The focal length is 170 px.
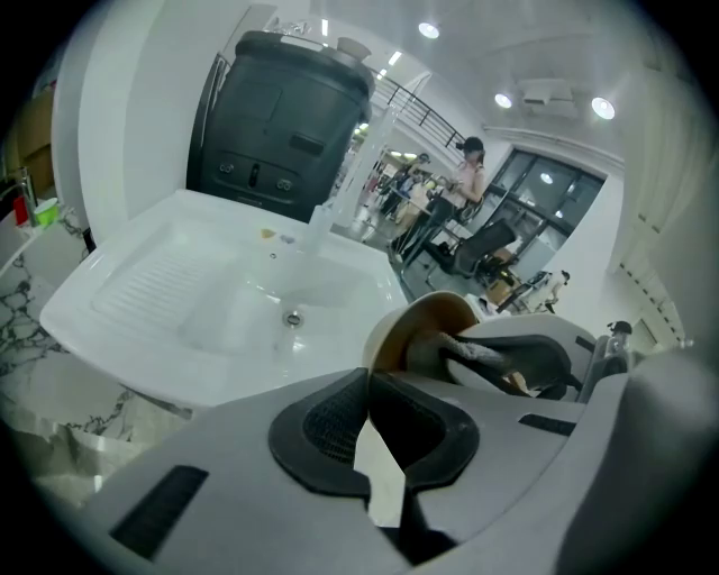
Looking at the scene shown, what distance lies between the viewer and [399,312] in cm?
11.2

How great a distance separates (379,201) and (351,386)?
3.902m

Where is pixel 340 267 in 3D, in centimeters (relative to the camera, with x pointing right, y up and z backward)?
(-6.7, 5.2, -48.2)

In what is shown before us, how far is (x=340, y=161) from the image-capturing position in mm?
573

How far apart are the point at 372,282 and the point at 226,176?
0.656 meters

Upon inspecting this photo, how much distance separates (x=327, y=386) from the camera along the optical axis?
0.078 meters

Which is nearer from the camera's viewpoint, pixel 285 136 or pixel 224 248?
pixel 224 248

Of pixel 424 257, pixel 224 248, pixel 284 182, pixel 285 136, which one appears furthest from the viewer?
pixel 424 257

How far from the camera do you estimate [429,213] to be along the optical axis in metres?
1.686

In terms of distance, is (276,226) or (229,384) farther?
(276,226)

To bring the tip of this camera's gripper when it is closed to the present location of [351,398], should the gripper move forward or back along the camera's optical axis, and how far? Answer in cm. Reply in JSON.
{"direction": "back", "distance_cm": 2.7}

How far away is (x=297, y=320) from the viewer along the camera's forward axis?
18.09 inches

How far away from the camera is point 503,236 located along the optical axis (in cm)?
107.9

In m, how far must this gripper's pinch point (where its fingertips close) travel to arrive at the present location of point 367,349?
0.012

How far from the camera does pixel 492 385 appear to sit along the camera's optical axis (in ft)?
0.289

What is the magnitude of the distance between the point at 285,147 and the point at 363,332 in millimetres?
653

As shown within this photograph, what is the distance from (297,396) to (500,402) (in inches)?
3.43

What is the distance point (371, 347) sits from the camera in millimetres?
108

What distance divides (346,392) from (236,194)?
2.476ft

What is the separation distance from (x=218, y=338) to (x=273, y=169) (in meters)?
0.561

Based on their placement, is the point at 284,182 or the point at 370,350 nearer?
the point at 370,350

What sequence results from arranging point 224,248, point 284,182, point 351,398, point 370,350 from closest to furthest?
1. point 351,398
2. point 370,350
3. point 224,248
4. point 284,182

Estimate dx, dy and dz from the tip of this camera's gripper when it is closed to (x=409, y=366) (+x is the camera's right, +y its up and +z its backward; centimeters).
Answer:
(3.1, -1.6, -2.7)

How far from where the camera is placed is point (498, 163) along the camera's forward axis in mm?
3678

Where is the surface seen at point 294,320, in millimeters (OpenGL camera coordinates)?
(-196, -98, -457)

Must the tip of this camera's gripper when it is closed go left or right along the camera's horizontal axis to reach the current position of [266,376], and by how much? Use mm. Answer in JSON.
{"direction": "left", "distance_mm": 226}

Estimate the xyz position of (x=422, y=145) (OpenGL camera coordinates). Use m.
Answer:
(1.652, 3.992, -3.905)
